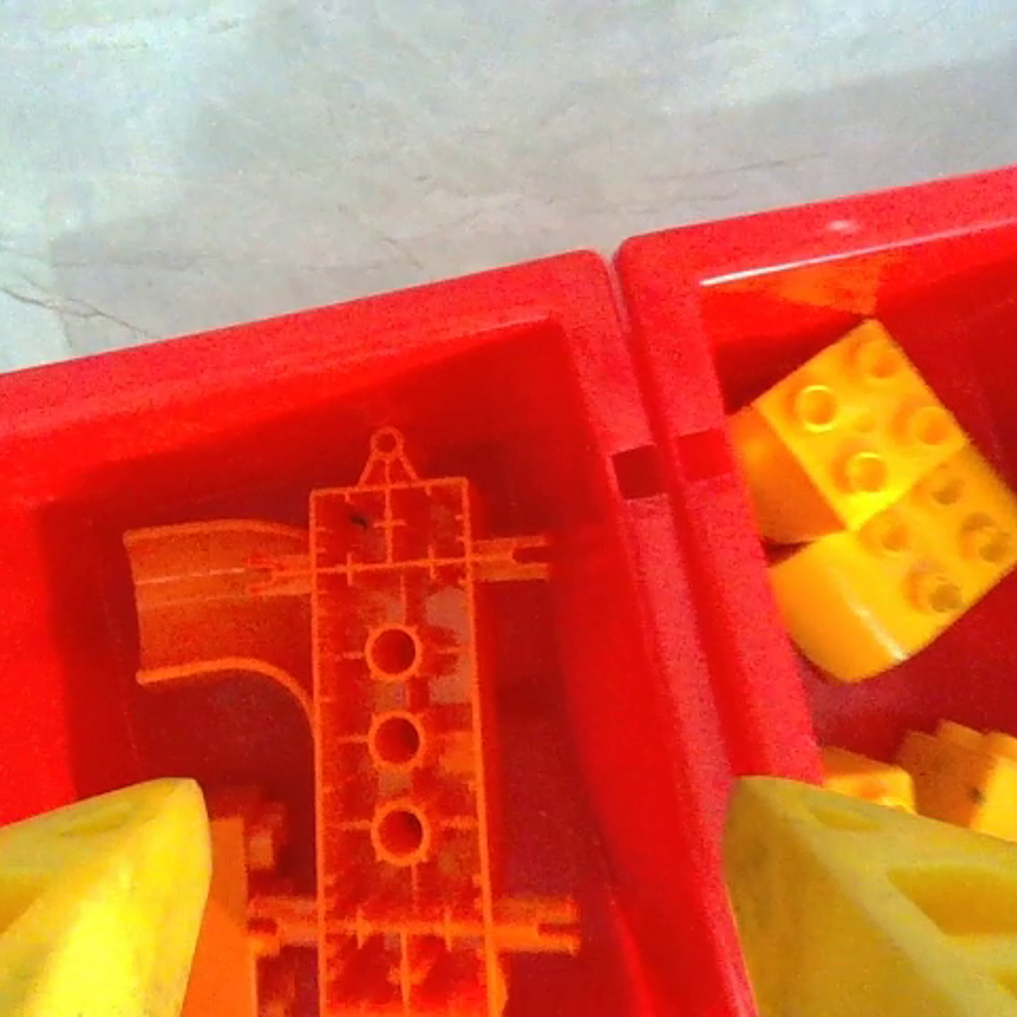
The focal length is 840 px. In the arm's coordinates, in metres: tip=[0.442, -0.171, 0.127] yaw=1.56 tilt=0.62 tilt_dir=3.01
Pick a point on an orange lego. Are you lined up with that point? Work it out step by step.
Orange lego: at (848, 429)
Going straight down, the gripper lands at: (435, 757)
Offset right in the picture: about 0.082 m
Offset up in the picture: about 0.062 m
Picture right, in the arm's axes = (cos(yaw), sin(yaw)) = (cos(1.56), sin(1.56)) = (0.011, 1.000)
Picture up, in the arm's axes = (-sin(yaw), cos(yaw)) = (-1.000, 0.011)
Move = offset right * picture right + offset up * picture up = 0.082 * (0.011, 1.000) + 0.062 * (-1.000, 0.011) = (-0.061, 0.083) m
Goal = tip + move = (0.442, -0.171) + (-0.061, 0.083) = (0.381, -0.088) m
Length of the move = sqrt((-0.061)^2 + 0.083^2) = 0.103 m
Lined up (within 0.02 m)? 0.103 >= 0.02, so no
